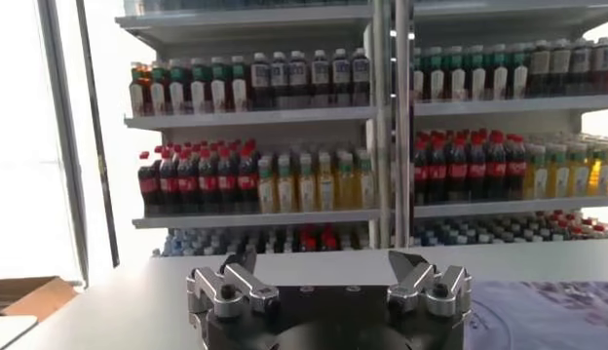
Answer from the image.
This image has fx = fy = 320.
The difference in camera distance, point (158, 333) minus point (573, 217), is -86.3 centimeters.
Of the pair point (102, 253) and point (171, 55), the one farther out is point (102, 253).
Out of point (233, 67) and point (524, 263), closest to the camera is point (524, 263).
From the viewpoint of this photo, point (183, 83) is 112.7 centimeters away.
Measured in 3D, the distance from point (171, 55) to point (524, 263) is 148.5 centimeters.
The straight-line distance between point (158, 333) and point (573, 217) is 153.7 centimeters.
